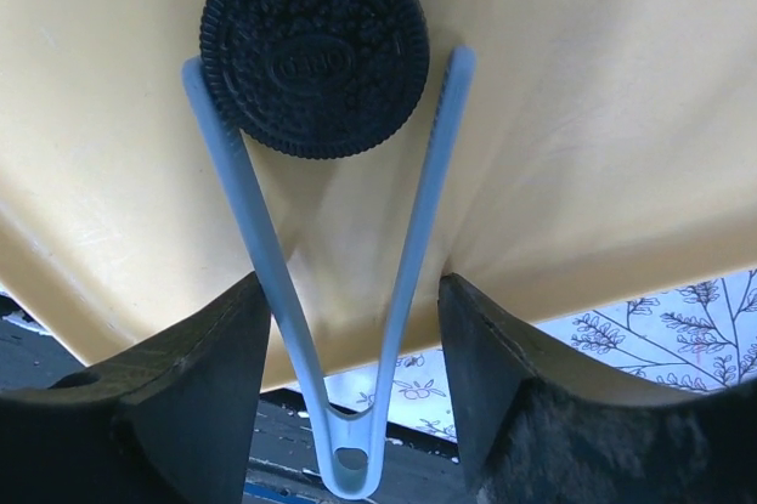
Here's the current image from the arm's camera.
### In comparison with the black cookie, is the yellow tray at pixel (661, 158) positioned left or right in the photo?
right

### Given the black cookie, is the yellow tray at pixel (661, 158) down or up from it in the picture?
down

